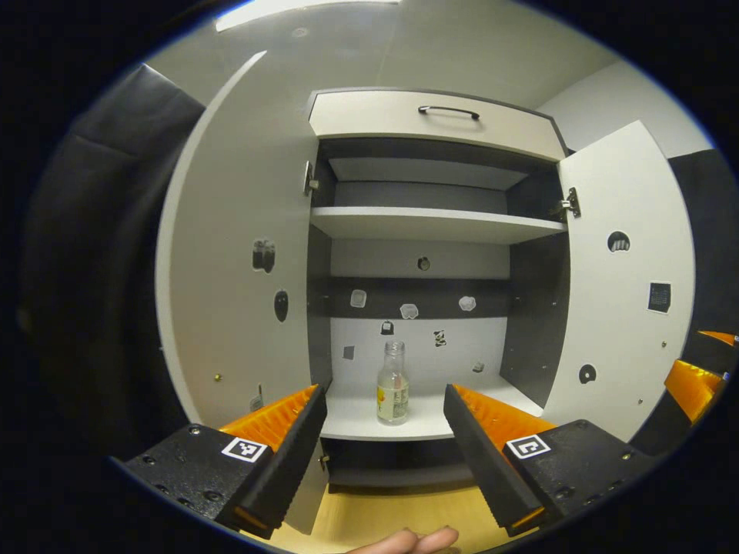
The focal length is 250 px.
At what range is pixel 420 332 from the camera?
2.136 feet

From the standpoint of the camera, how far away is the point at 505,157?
1.320 feet

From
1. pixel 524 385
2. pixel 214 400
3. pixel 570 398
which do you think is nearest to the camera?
pixel 214 400

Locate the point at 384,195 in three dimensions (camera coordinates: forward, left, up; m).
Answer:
(0.652, -0.040, 0.260)

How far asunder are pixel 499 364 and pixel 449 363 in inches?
6.78

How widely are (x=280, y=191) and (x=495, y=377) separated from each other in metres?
0.764

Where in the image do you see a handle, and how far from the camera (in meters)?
(450, 110), 0.357 meters

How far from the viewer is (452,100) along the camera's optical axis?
1.186 feet

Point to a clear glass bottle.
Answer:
(392, 384)

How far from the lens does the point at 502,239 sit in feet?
1.844

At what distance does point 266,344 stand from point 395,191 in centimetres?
57.0

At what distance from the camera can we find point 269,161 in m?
0.227

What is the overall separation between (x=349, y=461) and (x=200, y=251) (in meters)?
0.667

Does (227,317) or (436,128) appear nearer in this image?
(227,317)

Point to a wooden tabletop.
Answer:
(385, 515)

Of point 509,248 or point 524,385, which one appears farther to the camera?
point 509,248

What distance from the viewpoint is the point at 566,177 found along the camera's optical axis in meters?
0.338

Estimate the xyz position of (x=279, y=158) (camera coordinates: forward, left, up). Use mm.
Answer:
(248, 109, 161)

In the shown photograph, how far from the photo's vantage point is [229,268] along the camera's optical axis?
7.07 inches

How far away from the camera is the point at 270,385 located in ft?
0.776
